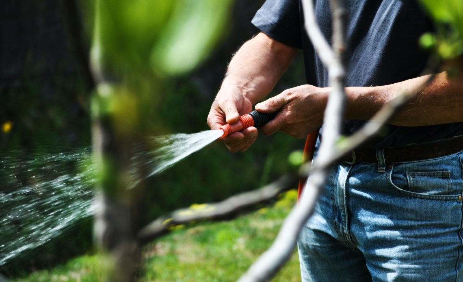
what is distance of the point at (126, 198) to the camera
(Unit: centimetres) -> Roughly 65.6 centimetres.
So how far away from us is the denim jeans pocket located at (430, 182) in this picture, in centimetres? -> Somewhere near 129.5 centimetres.
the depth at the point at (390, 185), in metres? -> Roughly 1.317 metres.
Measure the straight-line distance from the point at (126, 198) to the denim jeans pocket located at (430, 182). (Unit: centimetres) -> It's about 76.7 centimetres.
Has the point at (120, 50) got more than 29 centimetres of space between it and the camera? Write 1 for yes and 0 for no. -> 1
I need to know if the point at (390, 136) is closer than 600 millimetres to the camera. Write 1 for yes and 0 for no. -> 0
